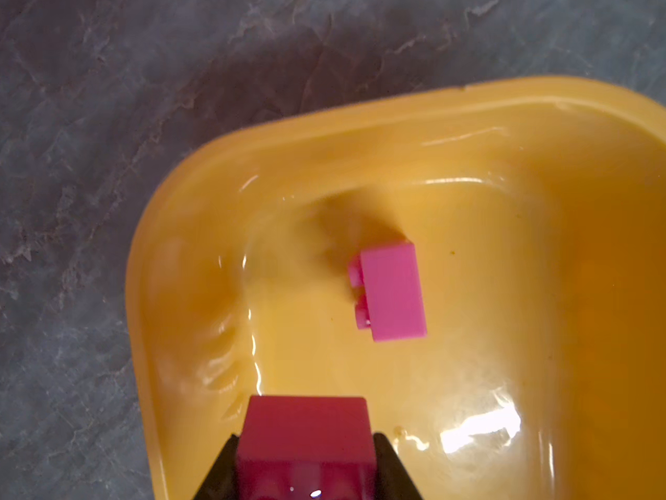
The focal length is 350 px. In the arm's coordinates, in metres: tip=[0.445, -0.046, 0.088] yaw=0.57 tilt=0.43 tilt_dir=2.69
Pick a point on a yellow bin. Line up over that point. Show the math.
Yellow bin: pixel (622, 159)
Going straight down, the gripper lands at: (303, 457)
Gap right in the picture ≈ 0.080 m
Gap up in the picture ≈ 0.073 m
Picture right, in the arm's axes = (cos(yaw), sin(yaw)) = (cos(0.57), sin(0.57)) = (0.842, 0.540)
Picture up, in the arm's axes = (-sin(yaw), cos(yaw)) = (-0.540, 0.842)
Move = gap right · picture right + gap up · picture up = 0.080 · (0.842, 0.540) + 0.073 · (-0.540, 0.842) = (0.028, 0.105) m
Target = tip + move = (0.445, -0.046) + (0.028, 0.105) = (0.473, 0.059) m
Distance to move = √(0.028² + 0.105²) = 0.109 m
Lined up already (within 0.02 m)? 0.109 ≥ 0.02, so no
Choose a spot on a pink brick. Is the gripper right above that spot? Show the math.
Pink brick: pixel (305, 417)
Going straight down, the gripper lands at: (303, 457)
Gap right in the picture ≈ 0.000 m
Gap up in the picture ≈ 0.011 m
Picture right, in the arm's axes = (cos(yaw), sin(yaw)) = (cos(0.57), sin(0.57)) = (0.842, 0.540)
Picture up, in the arm's axes = (-sin(yaw), cos(yaw)) = (-0.540, 0.842)
Move = gap right · picture right + gap up · picture up = 0.000 · (0.842, 0.540) + 0.011 · (-0.540, 0.842) = (-0.006, 0.009) m
Target = tip + move = (0.445, -0.046) + (-0.006, 0.009) = (0.439, -0.037) m
Distance to move = √((-0.006)² + 0.009²) = 0.011 m
Lined up (within 0.02 m)? 0.011 < 0.02, so yes
